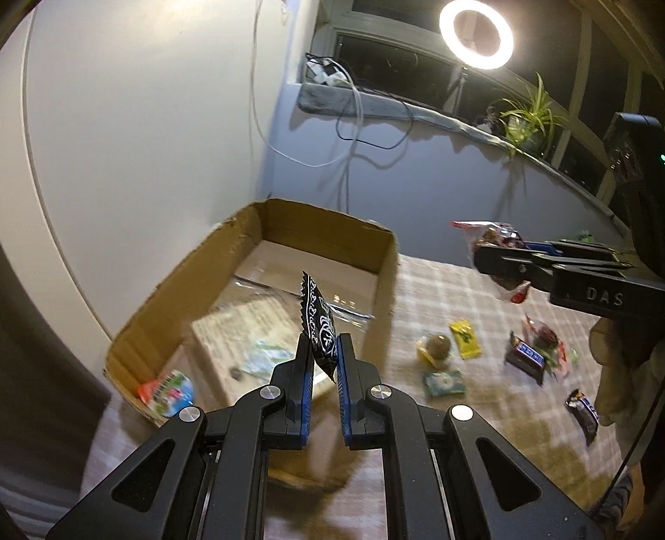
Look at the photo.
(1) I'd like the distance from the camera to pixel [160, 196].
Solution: Around 21.9 cm.
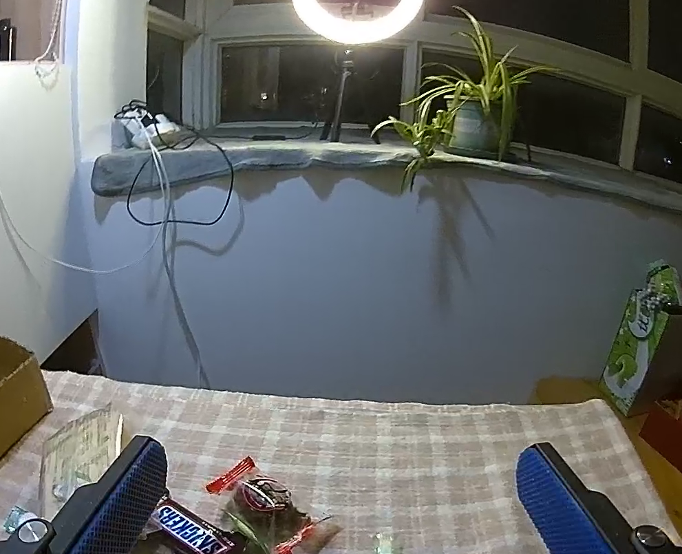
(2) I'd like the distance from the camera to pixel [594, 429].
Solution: Around 34.8 cm.
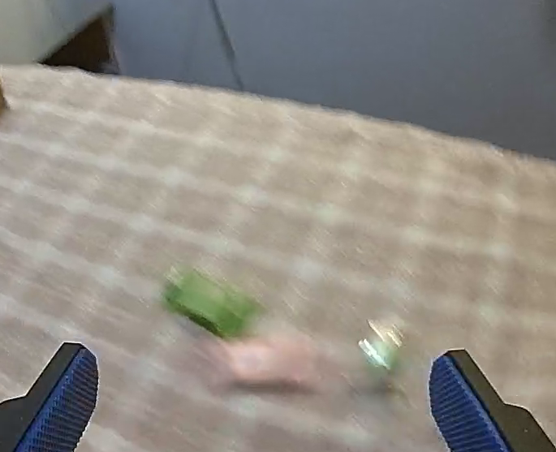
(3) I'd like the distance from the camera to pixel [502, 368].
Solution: Around 20.7 cm.
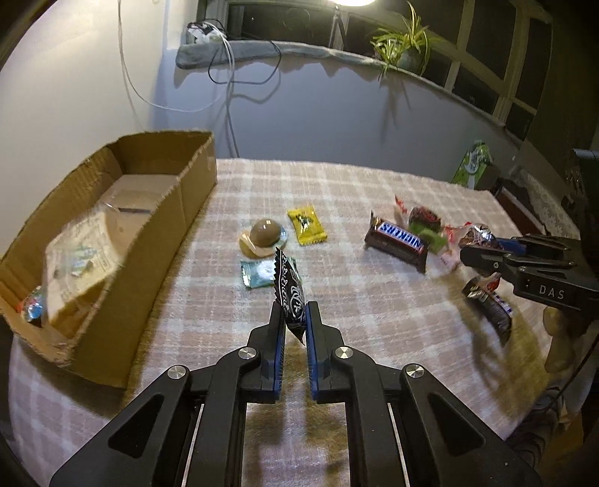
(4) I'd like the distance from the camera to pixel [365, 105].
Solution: Around 60.1 cm.
